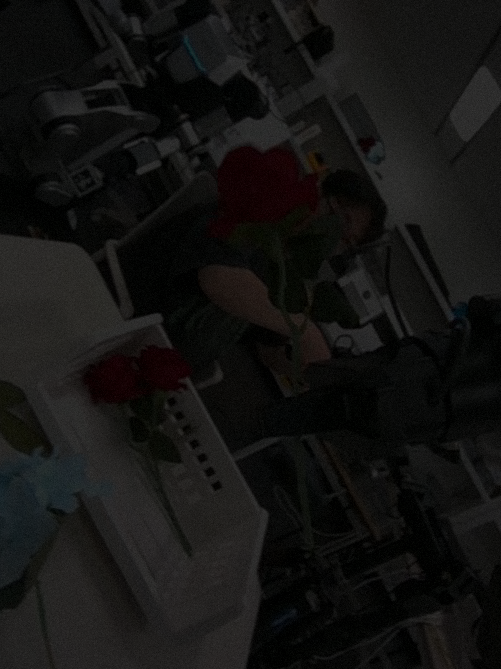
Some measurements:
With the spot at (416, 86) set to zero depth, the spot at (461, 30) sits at -1.33 m.
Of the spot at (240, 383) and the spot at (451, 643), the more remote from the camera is the spot at (240, 383).
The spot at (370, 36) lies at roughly 5.60 m from the camera.
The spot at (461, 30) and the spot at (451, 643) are 4.11 m apart.
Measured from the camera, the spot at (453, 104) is 4.93 m away.
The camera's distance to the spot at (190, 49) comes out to 1.97 m.
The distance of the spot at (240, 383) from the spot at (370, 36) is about 3.82 m.
